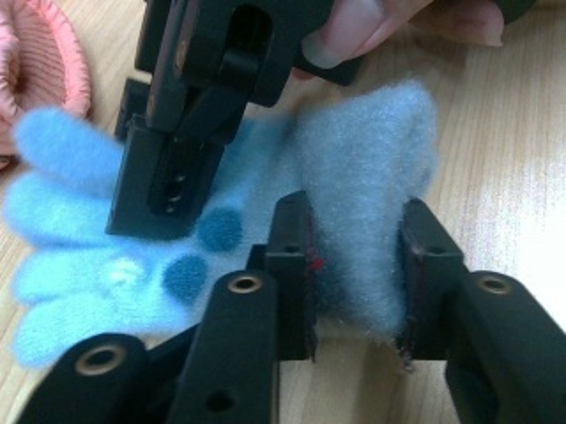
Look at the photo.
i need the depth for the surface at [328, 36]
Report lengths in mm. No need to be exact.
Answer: 84 mm
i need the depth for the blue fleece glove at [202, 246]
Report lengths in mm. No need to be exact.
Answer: 105 mm
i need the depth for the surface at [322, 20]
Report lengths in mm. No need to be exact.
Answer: 78 mm
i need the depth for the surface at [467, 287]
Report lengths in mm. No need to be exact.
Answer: 67 mm
